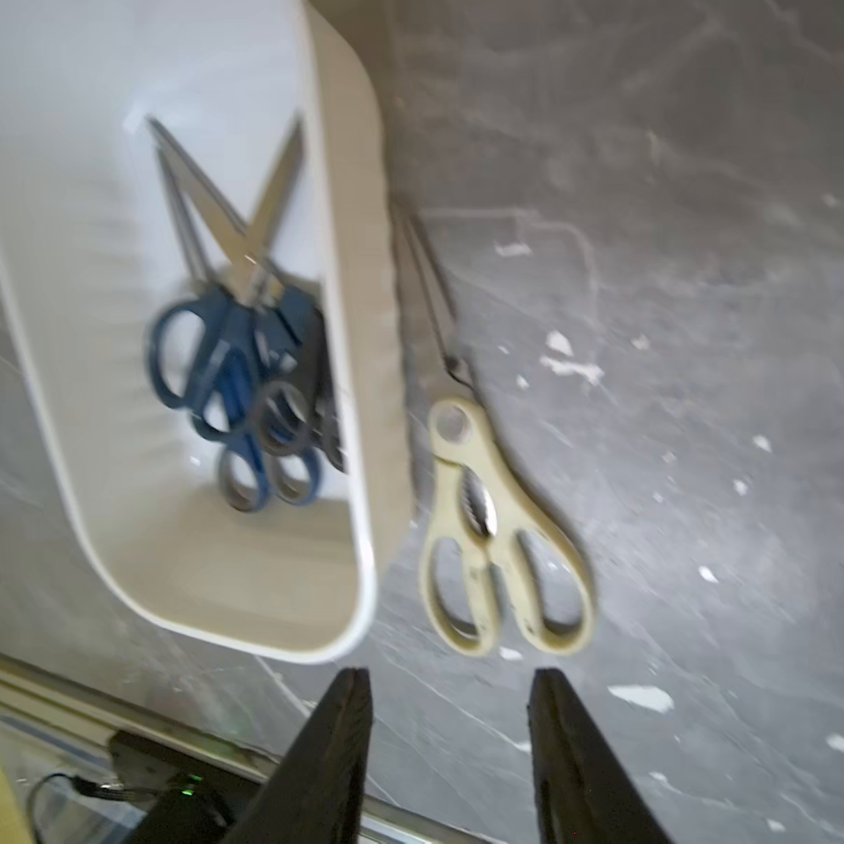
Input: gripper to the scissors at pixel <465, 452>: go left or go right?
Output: right
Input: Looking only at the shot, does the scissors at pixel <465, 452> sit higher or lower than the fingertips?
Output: higher
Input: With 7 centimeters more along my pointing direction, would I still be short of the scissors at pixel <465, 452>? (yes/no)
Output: yes
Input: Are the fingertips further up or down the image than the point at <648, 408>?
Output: down
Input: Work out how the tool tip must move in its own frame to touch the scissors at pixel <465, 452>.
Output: 1.2 centimeters right / 2.0 centimeters down / 12.7 centimeters forward
